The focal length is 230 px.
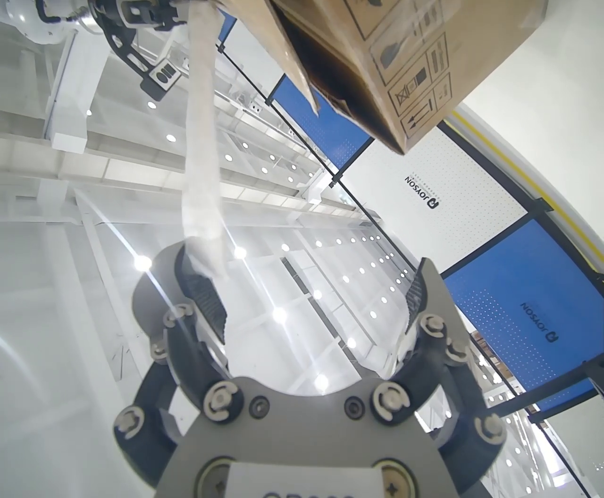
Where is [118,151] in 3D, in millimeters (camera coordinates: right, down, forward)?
(-3838, -1966, 4334)

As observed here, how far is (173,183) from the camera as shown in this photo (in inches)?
201.99

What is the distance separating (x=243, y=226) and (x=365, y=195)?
178.22 inches

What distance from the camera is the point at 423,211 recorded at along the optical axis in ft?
6.946

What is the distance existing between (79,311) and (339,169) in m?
4.297

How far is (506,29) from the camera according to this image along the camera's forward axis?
0.145 m

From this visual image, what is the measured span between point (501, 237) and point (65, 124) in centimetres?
635.7

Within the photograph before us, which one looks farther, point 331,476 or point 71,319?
point 71,319

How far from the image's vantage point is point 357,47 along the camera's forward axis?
0.111 m

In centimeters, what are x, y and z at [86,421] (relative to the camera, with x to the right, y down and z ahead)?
(-294.7, 228.6, 268.6)

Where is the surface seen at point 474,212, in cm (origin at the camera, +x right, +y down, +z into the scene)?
(144.7, -31.9, 192.7)

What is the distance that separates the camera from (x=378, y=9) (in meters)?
0.100

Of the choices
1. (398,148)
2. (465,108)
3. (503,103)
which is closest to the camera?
(398,148)

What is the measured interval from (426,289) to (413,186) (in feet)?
7.635

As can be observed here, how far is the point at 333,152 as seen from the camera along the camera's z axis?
96.85 inches

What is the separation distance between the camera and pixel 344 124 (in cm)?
237.5

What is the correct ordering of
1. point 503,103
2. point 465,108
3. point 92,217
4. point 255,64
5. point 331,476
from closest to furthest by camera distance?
point 331,476 → point 503,103 → point 465,108 → point 255,64 → point 92,217

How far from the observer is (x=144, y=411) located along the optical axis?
0.063 metres

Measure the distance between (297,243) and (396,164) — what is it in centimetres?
478.8

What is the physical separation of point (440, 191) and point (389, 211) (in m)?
0.473

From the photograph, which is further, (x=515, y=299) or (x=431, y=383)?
(x=515, y=299)

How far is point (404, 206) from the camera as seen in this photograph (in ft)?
7.184

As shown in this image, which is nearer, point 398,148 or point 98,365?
point 398,148
